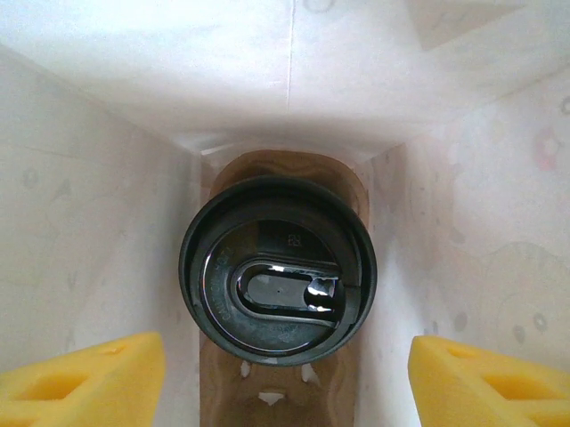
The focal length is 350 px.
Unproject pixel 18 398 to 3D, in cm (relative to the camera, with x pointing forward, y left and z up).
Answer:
(6.3, 4.8, -3.3)

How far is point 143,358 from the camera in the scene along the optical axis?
0.268ft

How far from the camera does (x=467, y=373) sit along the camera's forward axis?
0.069 m

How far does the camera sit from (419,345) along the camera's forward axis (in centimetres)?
8.6

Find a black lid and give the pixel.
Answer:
(278, 271)

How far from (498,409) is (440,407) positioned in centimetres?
2.1

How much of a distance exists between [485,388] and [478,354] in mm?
15

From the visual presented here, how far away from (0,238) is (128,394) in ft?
0.143

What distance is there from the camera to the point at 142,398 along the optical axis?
0.081 metres

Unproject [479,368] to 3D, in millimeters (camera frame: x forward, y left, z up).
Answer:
(71, -39, -31)

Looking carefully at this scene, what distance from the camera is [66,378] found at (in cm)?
7.1

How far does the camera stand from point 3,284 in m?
0.077

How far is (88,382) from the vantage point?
2.57 inches

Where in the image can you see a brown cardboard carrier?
[272, 407]

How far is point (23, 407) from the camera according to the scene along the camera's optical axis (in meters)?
0.058
